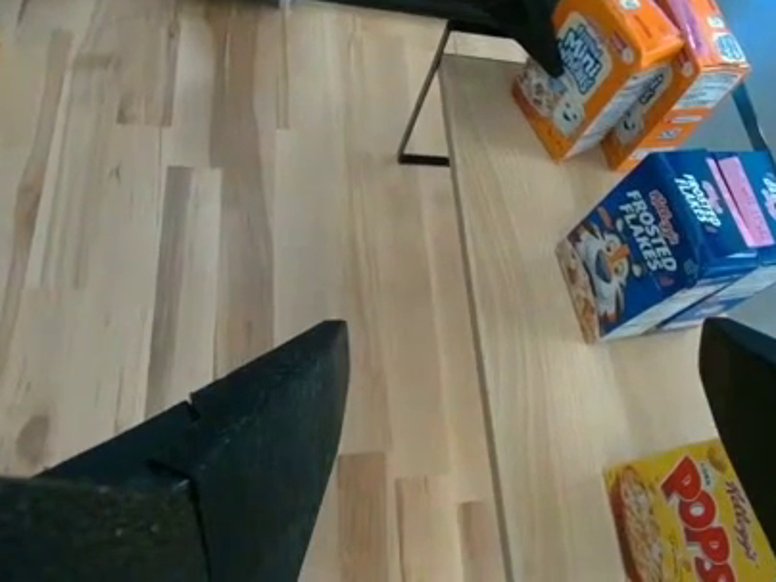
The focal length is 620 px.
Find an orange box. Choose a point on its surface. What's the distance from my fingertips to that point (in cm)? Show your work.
Where the fingertips would meet: pixel (533, 343), depth ≈ 10.9 cm
Orange box: pixel (621, 41), depth ≈ 38.3 cm
Ahead = object depth - fingertip depth = 38.3 - 10.9 = 27.4 cm
Right of the fingertips ≈ 8.1 cm
Down from the fingertips ≈ -13.9 cm
Distance = √(ahead² + right² + down²) = √(27.4² + 8.1² + (-13.9)²) = 31.8 cm
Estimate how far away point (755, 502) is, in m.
0.09
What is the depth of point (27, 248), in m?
0.46
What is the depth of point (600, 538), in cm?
35.3
